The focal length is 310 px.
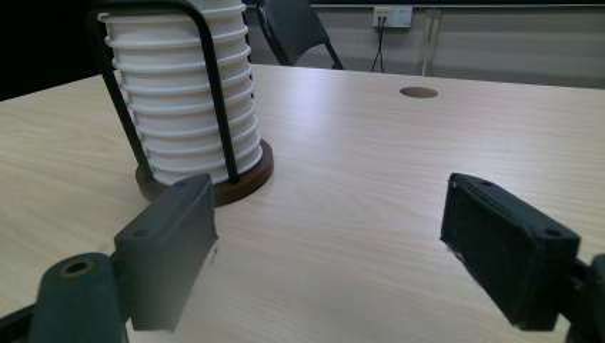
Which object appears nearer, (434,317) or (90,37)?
(434,317)

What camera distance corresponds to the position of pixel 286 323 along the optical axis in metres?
0.140

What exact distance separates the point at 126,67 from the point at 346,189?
161mm

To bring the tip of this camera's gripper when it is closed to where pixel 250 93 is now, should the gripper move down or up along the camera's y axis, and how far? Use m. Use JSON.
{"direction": "up", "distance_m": 0.060}

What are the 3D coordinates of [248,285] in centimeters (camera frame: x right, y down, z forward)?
(-2.7, 5.9, 15.9)

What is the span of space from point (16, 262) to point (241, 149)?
14.6cm

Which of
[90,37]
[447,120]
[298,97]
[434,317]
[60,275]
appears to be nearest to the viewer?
[60,275]

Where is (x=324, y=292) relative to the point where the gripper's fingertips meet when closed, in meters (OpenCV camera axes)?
(0.002, 0.054, 0.042)

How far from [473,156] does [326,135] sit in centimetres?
13.3

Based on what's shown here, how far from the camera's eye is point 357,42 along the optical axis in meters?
1.543

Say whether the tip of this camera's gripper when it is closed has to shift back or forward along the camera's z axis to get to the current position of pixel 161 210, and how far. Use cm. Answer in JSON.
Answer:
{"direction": "back", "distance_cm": 3.6}

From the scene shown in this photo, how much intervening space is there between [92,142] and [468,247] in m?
0.349

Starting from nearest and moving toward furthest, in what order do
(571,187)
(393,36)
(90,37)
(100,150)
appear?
(90,37) → (571,187) → (100,150) → (393,36)

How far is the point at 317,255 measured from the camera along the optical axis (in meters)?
0.175

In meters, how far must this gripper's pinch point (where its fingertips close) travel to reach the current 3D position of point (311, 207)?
0.101

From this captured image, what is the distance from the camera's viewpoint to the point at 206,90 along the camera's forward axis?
184mm

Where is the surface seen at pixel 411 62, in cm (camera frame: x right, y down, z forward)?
(53.0, -52.6, 149.4)

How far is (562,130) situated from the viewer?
0.301 m

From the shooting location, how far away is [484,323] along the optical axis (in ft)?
0.449

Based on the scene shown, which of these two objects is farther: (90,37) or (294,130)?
(294,130)

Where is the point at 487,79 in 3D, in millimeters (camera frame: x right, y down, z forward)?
(852, -421, 1416)

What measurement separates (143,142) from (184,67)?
0.067 m

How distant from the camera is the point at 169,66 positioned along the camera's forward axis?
17.2cm

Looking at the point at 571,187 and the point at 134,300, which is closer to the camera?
the point at 134,300

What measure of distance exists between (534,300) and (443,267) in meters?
0.102

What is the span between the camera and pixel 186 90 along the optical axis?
0.179m

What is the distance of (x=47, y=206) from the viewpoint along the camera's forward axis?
223 millimetres
